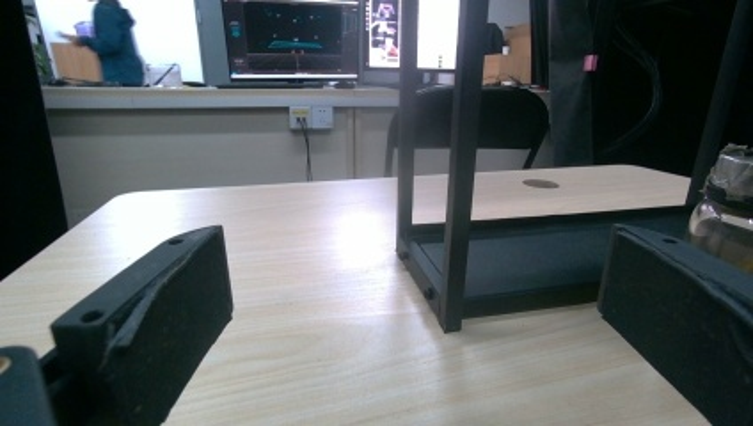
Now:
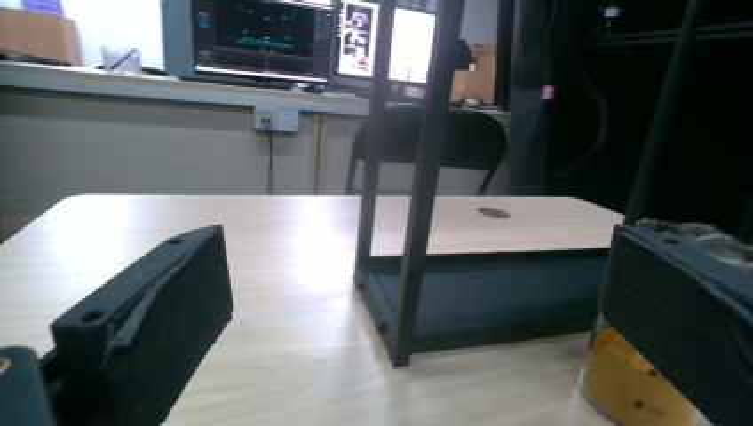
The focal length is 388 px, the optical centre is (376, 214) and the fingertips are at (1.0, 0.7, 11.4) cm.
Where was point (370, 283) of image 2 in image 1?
[413, 251]
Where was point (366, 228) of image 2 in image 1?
[406, 202]
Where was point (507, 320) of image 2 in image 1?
[566, 280]
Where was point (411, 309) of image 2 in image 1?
[458, 276]
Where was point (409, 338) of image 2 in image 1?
[459, 302]
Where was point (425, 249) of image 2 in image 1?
[469, 217]
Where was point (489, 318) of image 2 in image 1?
[546, 279]
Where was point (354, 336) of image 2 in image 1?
[400, 304]
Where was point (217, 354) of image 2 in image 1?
[259, 324]
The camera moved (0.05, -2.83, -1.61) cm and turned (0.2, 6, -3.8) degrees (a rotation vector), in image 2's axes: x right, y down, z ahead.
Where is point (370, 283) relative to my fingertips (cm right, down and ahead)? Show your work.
Same point in image 1: (413, 251)
Lens distortion: small
With the camera's turn undone = (413, 251) rotated by (-0.2, -6, 3.8) degrees = (370, 253)
Disparity in y = 253 - 283 = -30 px
Pixels from centre = 253 - 214 = 39 px
Depth = (focal length * move down - pixels from centre * move ahead) / disparity = (388 * (-2.83) - 39 * (-1.61)) / (-30) = (-1098.04 - (-62.79)) / (-30) = -1035.25 / (-30) = 34.5 cm
Right of the camera = (x - centre x) * depth / focal length = (370 - 376) * 34.5 / 388 = -0.5 cm
Down from the camera = (y - centre y) * depth / focal length = (283 - 214) * 34.5 / 388 = 6.1 cm
Offset = (right, down, depth) - fingertips = (-0.5, 6.1, 34.5) - (1.0, 0.7, 11.4) = (-1.5, 5.4, 23.1) cm
Between the fingers? no
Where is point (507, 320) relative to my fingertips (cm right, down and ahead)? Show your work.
Same point in image 1: (566, 280)
Lens distortion: small
With the camera's turn undone = (566, 280) rotated by (-0.2, -6, 3.8) degrees = (514, 289)
Disparity in y = 289 - 320 = -31 px
Pixels from centre = 289 - 214 = 75 px
Depth = (focal length * move down - pixels from centre * move ahead) / disparity = (388 * (-2.83) - 75 * (-1.61)) / (-31) = (-1098.04 - (-120.75)) / (-31) = -977.29 / (-31) = 31.5 cm
Right of the camera = (x - centre x) * depth / focal length = (507 - 376) * 31.5 / 388 = 10.6 cm
Down from the camera = (y - centre y) * depth / focal length = (320 - 214) * 31.5 / 388 = 8.6 cm
Offset = (right, down, depth) - fingertips = (10.6, 8.6, 31.5) - (1.0, 0.7, 11.4) = (9.6, 7.9, 20.1) cm
Between the fingers? no
